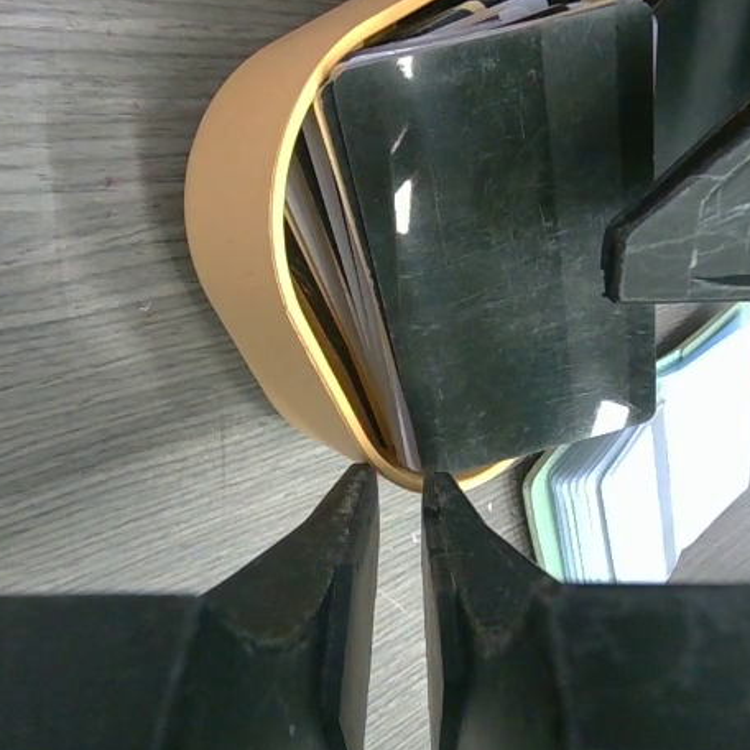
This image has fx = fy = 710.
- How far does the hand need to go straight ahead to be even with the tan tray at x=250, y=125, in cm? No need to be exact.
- 3 centimeters
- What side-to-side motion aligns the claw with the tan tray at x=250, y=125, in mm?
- left: 25 millimeters
